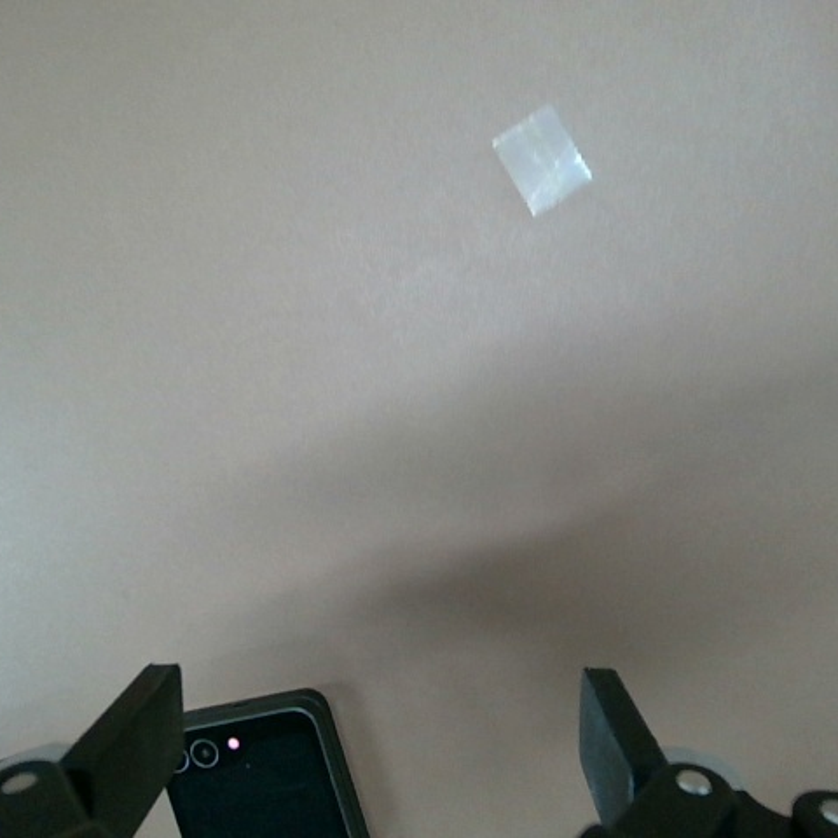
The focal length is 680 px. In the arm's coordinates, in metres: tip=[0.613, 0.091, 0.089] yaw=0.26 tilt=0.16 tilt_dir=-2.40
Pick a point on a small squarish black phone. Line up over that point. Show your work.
Small squarish black phone: pixel (254, 779)
Where the gripper would land: (434, 547)
Offset right in the image ≈ -0.072 m
Offset up in the image ≈ -0.094 m
Image right, in the arm's axes = (cos(yaw), sin(yaw)) = (cos(0.26), sin(0.26)) = (0.966, 0.257)
Image up, in the arm's axes = (-sin(yaw), cos(yaw)) = (-0.257, 0.966)
Move = offset right × image right + offset up × image up = -0.072 × (0.966, 0.257) + (-0.094) × (-0.257, 0.966) = (-0.045, -0.109) m
New position = tip + move = (0.613, 0.091) + (-0.045, -0.109) = (0.568, -0.018) m
Distance to move = √((-0.045)² + (-0.109)²) = 0.118 m
Lined up before moving (within 0.02 m)? 0.118 ≥ 0.02, so no
